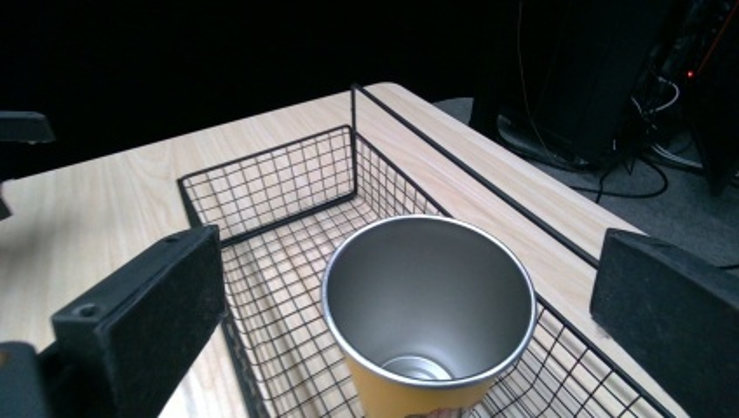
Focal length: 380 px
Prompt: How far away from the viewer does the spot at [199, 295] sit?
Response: It's about 7.9 centimetres away.

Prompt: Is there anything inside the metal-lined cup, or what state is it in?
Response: Empty and upright

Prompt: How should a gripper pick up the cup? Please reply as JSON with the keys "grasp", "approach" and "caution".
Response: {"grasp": "close the jaws on opposite outer sides of the cup, below the rim", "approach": "come down from above with the jaws open wider than the cup", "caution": "avoid snagging the wire basket and keep the cup level while lifting"}

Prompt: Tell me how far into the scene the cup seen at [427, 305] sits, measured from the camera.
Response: It's about 22.2 centimetres away.

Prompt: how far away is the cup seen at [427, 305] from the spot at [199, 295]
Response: Straight line: 16.5 centimetres.

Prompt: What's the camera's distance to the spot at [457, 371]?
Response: I'd estimate 23.7 centimetres.

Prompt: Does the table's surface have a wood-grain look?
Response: Yes, a pale wood grain

